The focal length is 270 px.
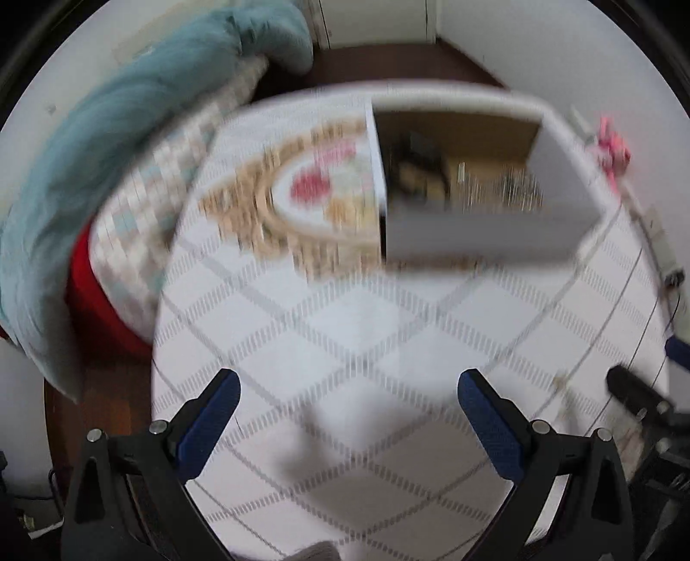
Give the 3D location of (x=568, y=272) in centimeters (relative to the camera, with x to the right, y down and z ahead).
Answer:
(19.9, -1.9, 17.6)

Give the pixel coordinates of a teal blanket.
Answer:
(130, 130)

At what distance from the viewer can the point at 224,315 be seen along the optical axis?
204 mm

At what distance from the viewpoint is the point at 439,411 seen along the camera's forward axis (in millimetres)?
159

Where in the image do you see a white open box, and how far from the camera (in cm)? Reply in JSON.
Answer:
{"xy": [479, 233], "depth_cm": 15.5}

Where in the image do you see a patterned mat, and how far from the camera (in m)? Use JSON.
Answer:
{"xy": [276, 203], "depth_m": 0.239}

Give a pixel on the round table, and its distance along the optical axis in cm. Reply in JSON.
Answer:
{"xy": [345, 328], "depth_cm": 18.8}

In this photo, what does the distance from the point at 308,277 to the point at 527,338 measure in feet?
0.585

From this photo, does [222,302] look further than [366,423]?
Yes

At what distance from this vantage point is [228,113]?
37.1cm

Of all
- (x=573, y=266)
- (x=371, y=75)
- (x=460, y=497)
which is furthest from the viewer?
(x=371, y=75)

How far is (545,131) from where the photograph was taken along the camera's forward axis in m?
0.162

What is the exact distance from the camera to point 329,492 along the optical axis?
147 millimetres

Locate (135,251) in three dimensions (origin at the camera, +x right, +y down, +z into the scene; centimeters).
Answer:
(-25.2, -4.9, 23.6)

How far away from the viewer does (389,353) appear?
178 mm

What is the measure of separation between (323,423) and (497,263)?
0.180 meters

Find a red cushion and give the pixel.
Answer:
(95, 298)

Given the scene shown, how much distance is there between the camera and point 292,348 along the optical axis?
0.188 metres

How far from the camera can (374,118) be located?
0.188 meters

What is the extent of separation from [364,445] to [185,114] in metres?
0.552

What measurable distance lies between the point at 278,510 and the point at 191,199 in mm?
331

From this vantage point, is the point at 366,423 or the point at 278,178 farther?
the point at 278,178
